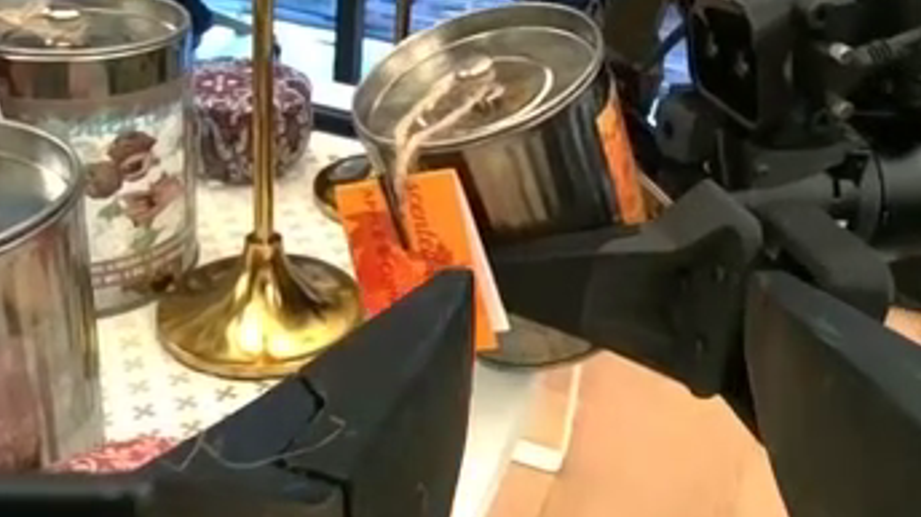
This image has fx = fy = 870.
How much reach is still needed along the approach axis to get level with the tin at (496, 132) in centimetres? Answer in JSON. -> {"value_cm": 12.8}
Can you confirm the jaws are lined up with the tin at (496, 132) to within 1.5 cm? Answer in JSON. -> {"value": false}
